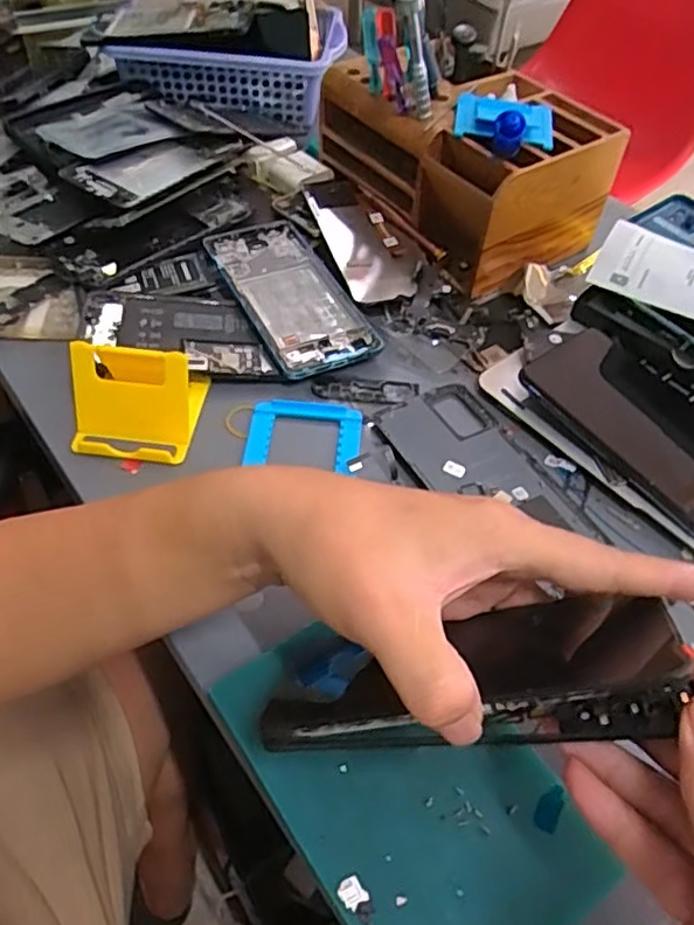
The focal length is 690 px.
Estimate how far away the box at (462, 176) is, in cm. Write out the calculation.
Edge pixels: (320, 138), (628, 138)
True size across the line of sight ≈ 25.1 cm
Size in the image = 628 - 320 = 308 px
Depth = focal length * true size / size in the image = 690 * 25.1 / 308 = 56.2 cm
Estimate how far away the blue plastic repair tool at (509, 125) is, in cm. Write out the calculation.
Edge pixels: (453, 120), (553, 137)
True size across the line of sight ≈ 7.1 cm
Size in the image = sqrt((553 - 453)^2 + (137 - 120)^2) = 101 px
Depth = focal length * true size / size in the image = 690 * 7.1 / 101 = 48.5 cm
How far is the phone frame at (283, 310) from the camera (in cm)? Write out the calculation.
Edge pixels: (251, 228), (339, 369)
True size across the line of sight ≈ 12.4 cm
Size in the image = sqrt((339 - 251)^2 + (369 - 228)^2) = 166 px
Depth = focal length * true size / size in the image = 690 * 12.4 / 166 = 51.5 cm
